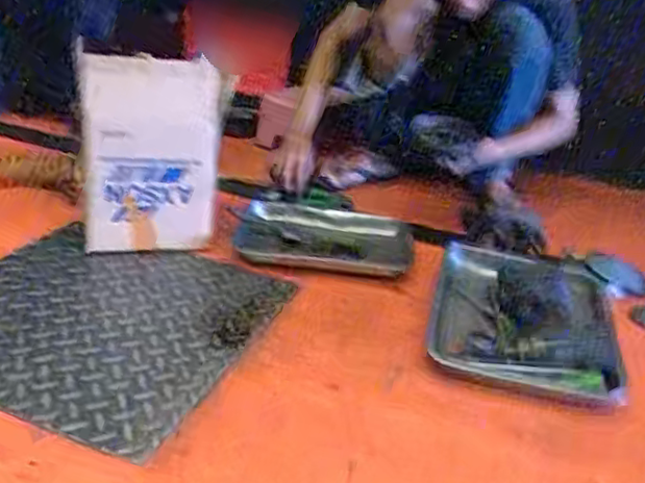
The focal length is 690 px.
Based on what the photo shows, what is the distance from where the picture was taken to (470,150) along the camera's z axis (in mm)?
1573

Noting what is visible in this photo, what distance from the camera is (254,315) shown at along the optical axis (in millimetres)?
1161

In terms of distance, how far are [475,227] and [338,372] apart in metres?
0.785

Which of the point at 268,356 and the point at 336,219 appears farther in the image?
the point at 336,219

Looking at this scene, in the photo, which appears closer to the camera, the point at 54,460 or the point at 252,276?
the point at 54,460

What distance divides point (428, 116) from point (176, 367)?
2.839 ft

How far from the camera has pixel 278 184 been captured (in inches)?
73.48

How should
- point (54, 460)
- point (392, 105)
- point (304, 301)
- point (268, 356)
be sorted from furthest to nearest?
point (392, 105) → point (304, 301) → point (268, 356) → point (54, 460)

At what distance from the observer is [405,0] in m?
1.286

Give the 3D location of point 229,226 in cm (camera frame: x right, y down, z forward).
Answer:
(-19.0, -3.1, 140.5)

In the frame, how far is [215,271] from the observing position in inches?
50.81

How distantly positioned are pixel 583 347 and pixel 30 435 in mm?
789

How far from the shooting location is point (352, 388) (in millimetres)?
1027

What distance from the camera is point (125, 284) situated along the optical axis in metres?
1.217

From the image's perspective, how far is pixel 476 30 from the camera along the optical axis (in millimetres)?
1311

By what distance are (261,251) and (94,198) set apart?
328 mm

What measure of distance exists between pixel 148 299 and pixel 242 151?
892 millimetres

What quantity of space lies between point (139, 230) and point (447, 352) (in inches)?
23.94

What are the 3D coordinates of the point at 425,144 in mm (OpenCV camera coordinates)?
(244, -231, 1626)

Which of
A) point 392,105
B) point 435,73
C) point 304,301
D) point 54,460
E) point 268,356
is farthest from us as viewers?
point 392,105

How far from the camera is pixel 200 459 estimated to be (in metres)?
0.858

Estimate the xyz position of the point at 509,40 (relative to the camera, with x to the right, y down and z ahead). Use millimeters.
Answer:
(353, -381, 1299)
